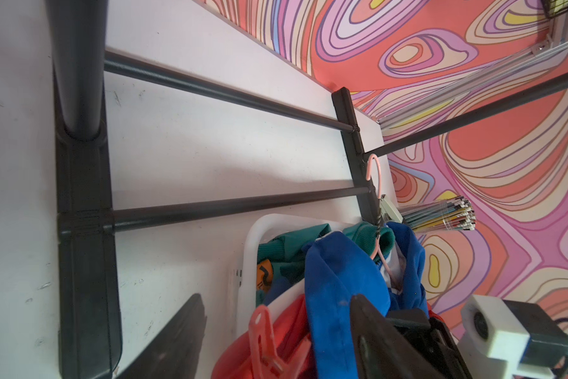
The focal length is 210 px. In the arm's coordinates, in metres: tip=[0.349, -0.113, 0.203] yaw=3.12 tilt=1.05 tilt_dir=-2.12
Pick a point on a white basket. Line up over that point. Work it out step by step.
White basket: pixel (272, 225)
Where the gripper would land: (156, 288)
Offset right in the image ≈ 0.069 m
Offset up in the image ≈ 0.055 m
Image right, in the arm's axes = (cos(yaw), sin(yaw)) = (cos(3.12), sin(3.12)) = (-1.000, 0.022)
Image up, in the arm's axes = (-sin(yaw), cos(yaw)) = (-0.022, -1.000)
Move = offset right × image right + offset up × image up = 0.069 × (-1.000, 0.022) + 0.055 × (-0.022, -1.000) = (-0.070, -0.053) m
Target = tip + move = (0.349, -0.113) + (-0.070, -0.053) = (0.279, -0.166) m
Distance to move = √((-0.070)² + (-0.053)²) = 0.088 m
Lined up before moving (within 0.02 m)? 0.088 ≥ 0.02, so no
